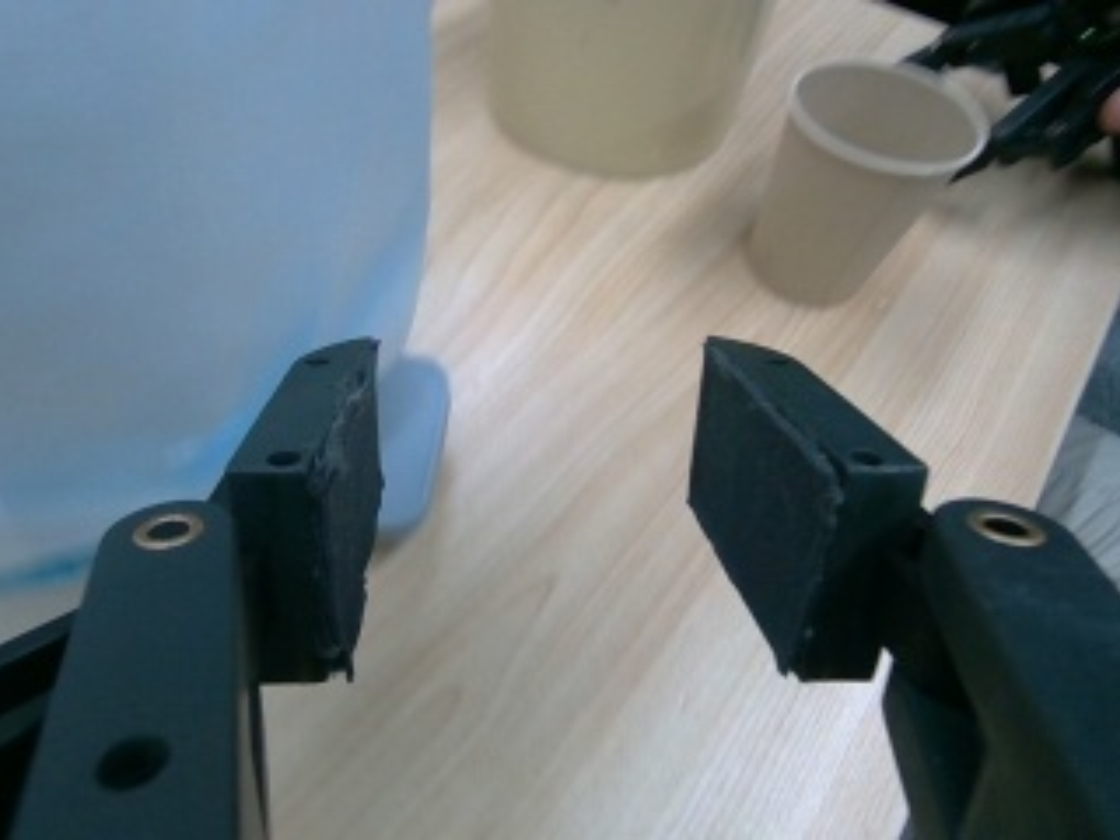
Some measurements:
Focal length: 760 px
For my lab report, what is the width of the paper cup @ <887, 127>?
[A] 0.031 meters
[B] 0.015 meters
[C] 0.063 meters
C
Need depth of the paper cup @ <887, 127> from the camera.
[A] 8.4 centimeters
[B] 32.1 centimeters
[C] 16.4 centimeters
B
